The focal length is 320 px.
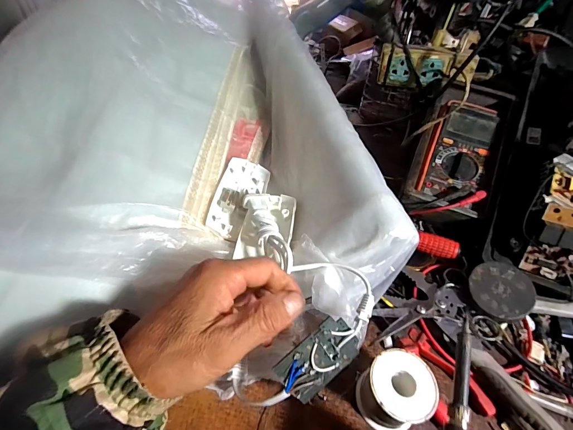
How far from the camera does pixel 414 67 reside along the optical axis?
480 millimetres

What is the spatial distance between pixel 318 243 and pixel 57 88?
0.297m

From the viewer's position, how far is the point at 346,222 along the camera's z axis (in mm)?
290

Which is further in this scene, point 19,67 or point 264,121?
point 264,121

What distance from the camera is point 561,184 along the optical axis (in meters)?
0.341

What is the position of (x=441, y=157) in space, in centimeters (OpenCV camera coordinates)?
(20.7, -7.7, 43.2)

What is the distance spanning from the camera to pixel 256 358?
0.291 meters

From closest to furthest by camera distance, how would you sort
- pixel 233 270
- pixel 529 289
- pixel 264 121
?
1. pixel 233 270
2. pixel 529 289
3. pixel 264 121

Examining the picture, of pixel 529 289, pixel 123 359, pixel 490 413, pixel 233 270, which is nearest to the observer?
pixel 123 359

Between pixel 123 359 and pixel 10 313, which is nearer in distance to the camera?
pixel 123 359

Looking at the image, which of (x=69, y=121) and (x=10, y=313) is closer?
(x=10, y=313)

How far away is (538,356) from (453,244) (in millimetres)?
130

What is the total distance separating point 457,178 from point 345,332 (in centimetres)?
27.5

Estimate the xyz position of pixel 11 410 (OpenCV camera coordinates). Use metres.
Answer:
(-0.142, 0.101, 0.168)

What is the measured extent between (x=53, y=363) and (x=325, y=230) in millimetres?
217

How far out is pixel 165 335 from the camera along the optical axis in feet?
0.651

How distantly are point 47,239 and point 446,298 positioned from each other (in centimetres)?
36.3

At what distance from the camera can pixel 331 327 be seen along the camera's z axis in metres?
0.244

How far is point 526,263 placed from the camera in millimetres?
353

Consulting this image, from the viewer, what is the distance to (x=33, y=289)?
0.797ft

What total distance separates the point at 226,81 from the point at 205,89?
0.125ft

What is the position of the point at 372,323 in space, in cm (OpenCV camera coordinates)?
(8.8, 11.2, 33.2)

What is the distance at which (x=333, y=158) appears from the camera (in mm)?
320
